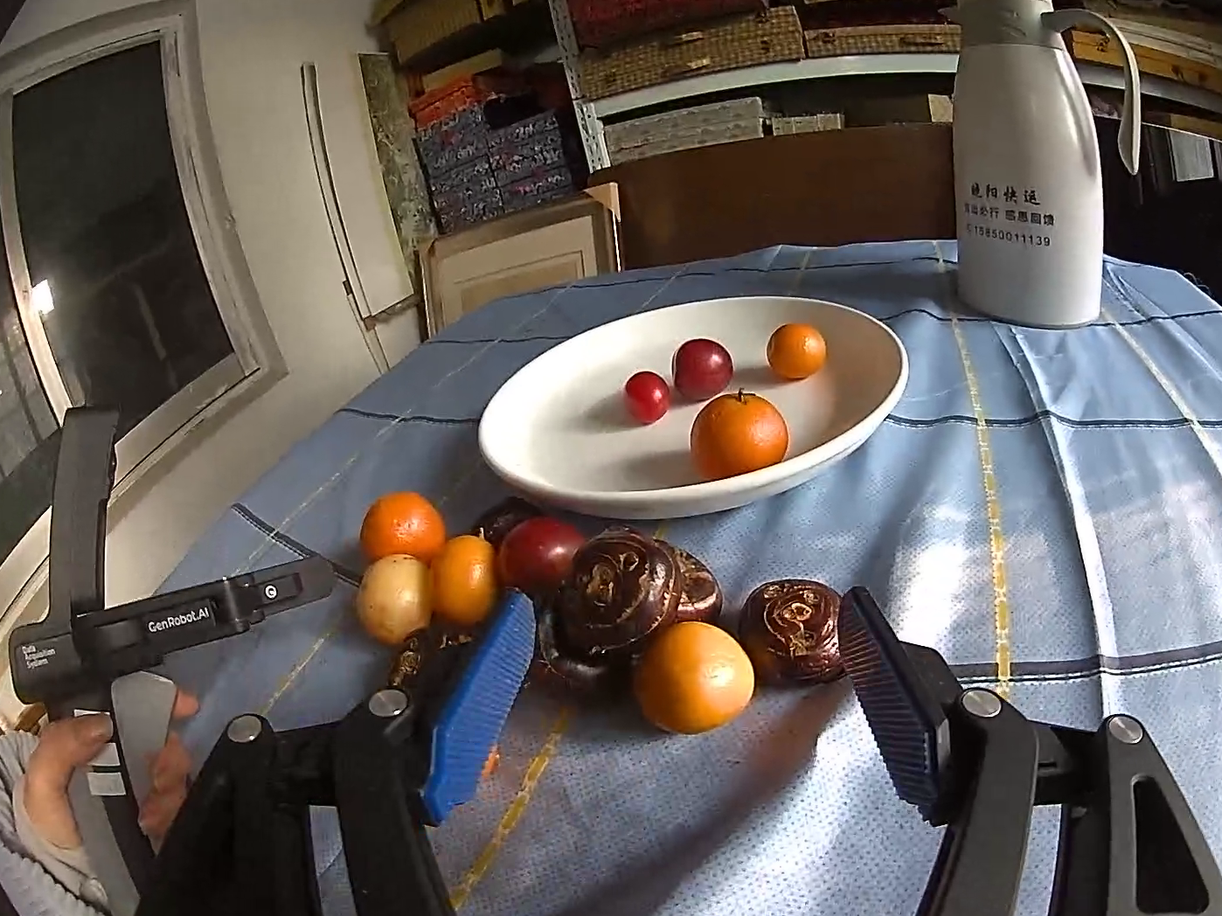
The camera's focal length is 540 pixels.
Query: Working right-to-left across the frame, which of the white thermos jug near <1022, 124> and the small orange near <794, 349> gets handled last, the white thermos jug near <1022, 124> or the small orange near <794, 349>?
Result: the small orange
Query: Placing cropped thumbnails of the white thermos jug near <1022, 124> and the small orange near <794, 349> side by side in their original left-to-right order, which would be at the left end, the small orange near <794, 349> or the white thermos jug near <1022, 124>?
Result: the small orange
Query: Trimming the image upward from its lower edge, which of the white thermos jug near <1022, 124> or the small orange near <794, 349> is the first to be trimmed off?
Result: the small orange
